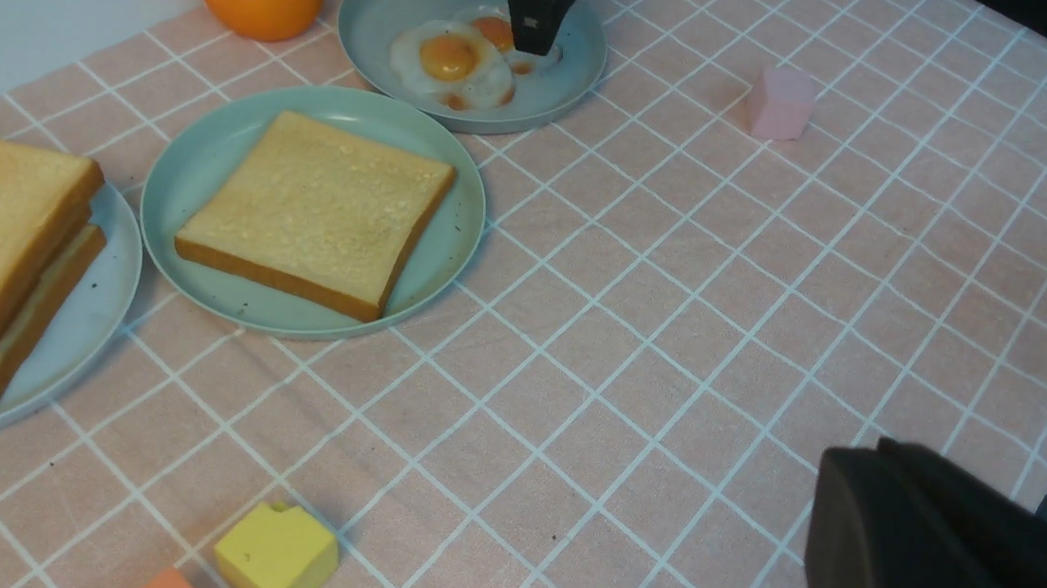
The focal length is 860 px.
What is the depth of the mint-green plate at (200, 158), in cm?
47.5
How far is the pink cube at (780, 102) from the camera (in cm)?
58.5
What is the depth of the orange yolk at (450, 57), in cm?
59.9
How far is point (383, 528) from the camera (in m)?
0.403
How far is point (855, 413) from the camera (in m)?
0.477
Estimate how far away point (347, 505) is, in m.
0.407
